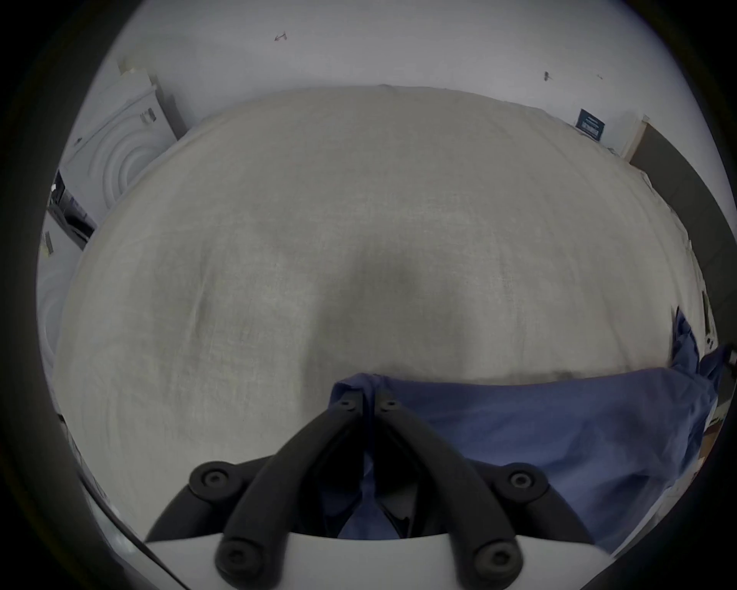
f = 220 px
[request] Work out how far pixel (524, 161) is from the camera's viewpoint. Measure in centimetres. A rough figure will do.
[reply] around 21 centimetres
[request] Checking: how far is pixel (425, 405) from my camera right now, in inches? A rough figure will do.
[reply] around 4 inches
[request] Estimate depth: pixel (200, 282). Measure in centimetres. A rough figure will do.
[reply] around 15 centimetres
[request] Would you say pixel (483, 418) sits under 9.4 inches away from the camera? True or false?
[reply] true
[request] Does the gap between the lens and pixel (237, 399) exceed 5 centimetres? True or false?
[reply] true
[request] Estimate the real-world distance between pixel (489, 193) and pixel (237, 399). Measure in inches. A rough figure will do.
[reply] around 10 inches
